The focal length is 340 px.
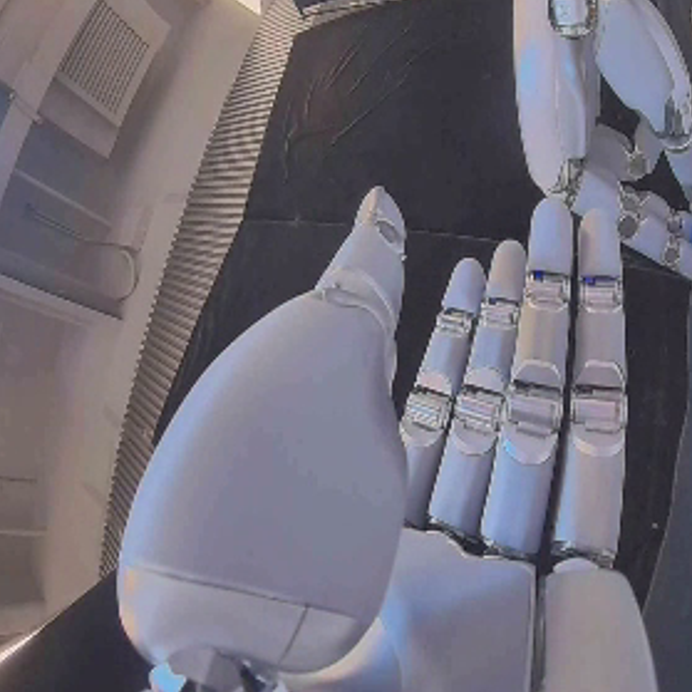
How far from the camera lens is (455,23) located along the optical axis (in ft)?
2.920

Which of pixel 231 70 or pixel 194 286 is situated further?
pixel 231 70

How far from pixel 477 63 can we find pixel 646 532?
106.0cm

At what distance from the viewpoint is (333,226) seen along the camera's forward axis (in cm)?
94.6

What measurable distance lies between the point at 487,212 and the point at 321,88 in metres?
0.748

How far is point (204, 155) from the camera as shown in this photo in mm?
1394

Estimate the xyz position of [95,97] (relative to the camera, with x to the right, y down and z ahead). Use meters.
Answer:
(-1.530, -1.179, 1.507)

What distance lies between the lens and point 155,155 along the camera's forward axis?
1.657 m

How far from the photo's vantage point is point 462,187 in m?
0.786

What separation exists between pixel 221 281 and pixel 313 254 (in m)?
0.385

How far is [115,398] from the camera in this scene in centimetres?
139.1

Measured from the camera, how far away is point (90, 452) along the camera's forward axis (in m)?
1.362

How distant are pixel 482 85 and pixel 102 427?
1.891m

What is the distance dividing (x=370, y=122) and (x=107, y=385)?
152.2 centimetres

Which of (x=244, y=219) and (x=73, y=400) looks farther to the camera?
(x=73, y=400)

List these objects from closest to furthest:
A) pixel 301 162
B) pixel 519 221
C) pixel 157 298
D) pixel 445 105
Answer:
1. pixel 519 221
2. pixel 445 105
3. pixel 301 162
4. pixel 157 298

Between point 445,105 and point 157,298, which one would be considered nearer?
point 445,105

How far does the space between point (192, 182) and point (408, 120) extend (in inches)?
41.02

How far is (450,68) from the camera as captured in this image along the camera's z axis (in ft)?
2.839

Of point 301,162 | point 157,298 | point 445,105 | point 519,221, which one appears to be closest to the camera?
point 519,221

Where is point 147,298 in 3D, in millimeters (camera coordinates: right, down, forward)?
(-919, -168, 1409)

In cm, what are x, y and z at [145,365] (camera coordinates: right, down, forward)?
(-85.9, 7.3, 130.4)

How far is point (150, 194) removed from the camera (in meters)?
1.587
